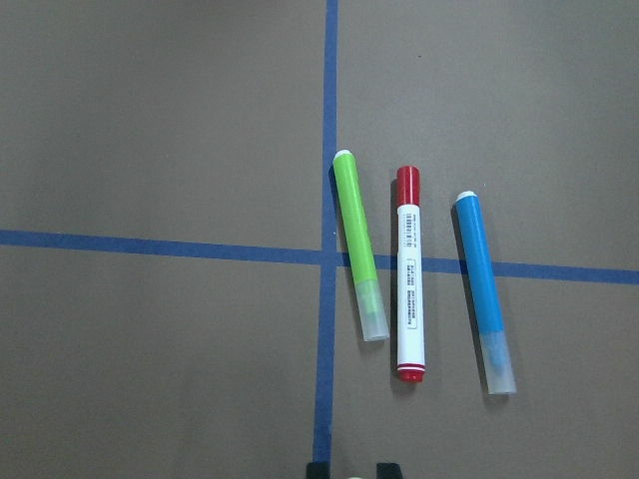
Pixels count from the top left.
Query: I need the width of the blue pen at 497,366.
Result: Around 0.014 meters across.
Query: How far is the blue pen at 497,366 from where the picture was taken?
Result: Roughly 0.269 meters from the viewpoint.
